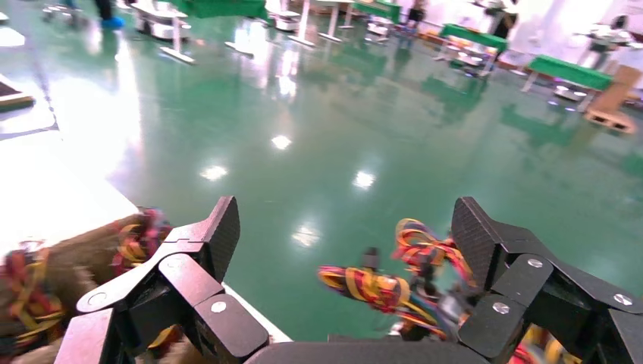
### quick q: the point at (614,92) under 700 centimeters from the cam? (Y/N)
Y

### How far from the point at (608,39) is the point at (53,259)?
Approximately 515.3 centimeters

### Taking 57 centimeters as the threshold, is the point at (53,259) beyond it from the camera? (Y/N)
N

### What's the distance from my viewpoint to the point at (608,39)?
Approximately 370.5 centimeters

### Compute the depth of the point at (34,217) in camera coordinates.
Approximately 72.6 centimeters

